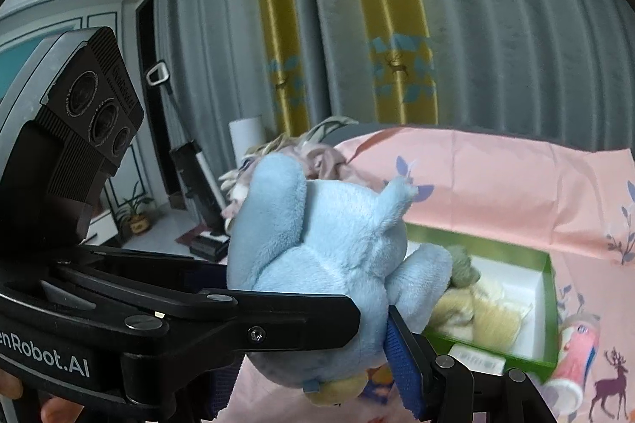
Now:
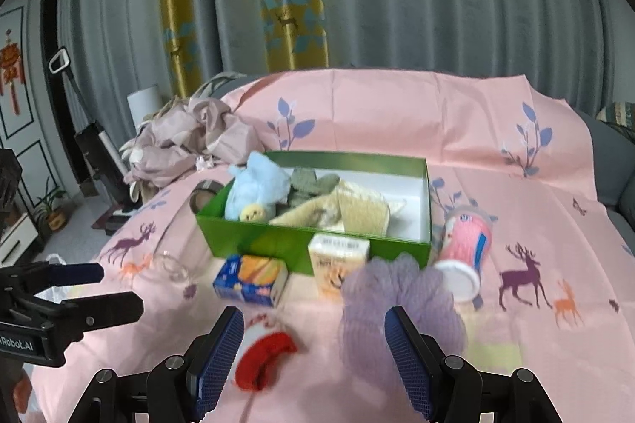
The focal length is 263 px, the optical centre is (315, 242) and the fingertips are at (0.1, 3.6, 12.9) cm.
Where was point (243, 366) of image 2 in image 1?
out of view
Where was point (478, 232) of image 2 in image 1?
[591, 346]
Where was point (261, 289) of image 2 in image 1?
[380, 388]
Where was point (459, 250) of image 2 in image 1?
[573, 367]
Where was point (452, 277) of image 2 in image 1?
[563, 396]
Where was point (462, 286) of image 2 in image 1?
[569, 403]
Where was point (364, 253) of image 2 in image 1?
[499, 373]
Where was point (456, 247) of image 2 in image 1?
[570, 363]
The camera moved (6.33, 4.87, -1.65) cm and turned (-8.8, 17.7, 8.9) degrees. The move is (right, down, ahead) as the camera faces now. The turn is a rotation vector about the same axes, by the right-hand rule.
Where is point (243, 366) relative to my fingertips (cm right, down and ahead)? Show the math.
Match in image 1: out of view, so can't triangulate
Depth ≈ 18.4 cm
Right of the camera ≈ -5.6 cm
Down from the camera ≈ 9.7 cm
Offset = (right, down, depth) - fingertips = (-5.6, 9.7, 18.4) - (0.1, 3.6, 12.9) = (-5.7, 6.1, 5.5) cm
Would the fingertips close on that exact spot? no
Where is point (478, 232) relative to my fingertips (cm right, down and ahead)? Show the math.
Match in image 1: (591, 346)
Lens distortion: too large to triangulate
Depth ≈ 24.7 cm
Right of the camera ≈ 17.8 cm
Down from the camera ≈ -1.0 cm
Offset = (right, down, depth) - fingertips = (17.8, -1.0, 24.7) - (0.1, 3.6, 12.9) = (17.7, -4.6, 11.8) cm
Would the fingertips close on that exact spot? no
